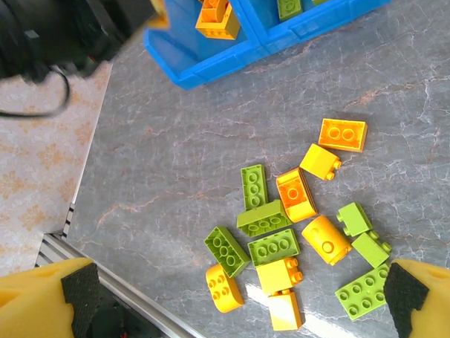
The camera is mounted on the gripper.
On the image's horizontal axis, does the lime green lego at <226, 250> fall left or right of the orange block at <321, 233>? Return JSON. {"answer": "left"}
Is the claw right of the lime green brick at <266, 218>? Return JSON. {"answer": false}
Would going 4 inches forward leave the gripper's fingertips short of the orange block at <321, 233>? Return JSON. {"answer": true}
